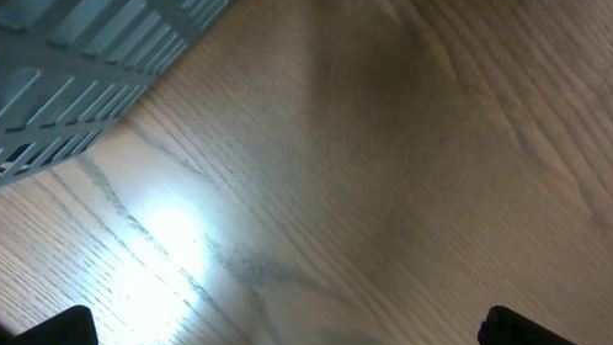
Query: Next: the spot at [444, 24] or the spot at [212, 10], which is closer to the camera?
Result: the spot at [212, 10]
Query: Work out how far the spot at [341, 308] is from the camera's viewpoint. Round it.
Result: about 33 centimeters
Query: Quick sanity check: the spot at [86, 170] more than 18 centimeters out from the camera?
Result: yes
Query: What is the depth value of the spot at [217, 93]? Round it.
Result: about 30 centimeters
Query: What's the distance to the spot at [388, 196] from the camera position? Round it.
Result: about 32 centimeters
Query: How far does the camera sit from the spot at [310, 58]? Round it.
Result: about 30 centimeters
Query: How far apart are the spot at [86, 170] and the spot at [341, 308] in real space, point to point? Round it.
Result: about 23 centimeters
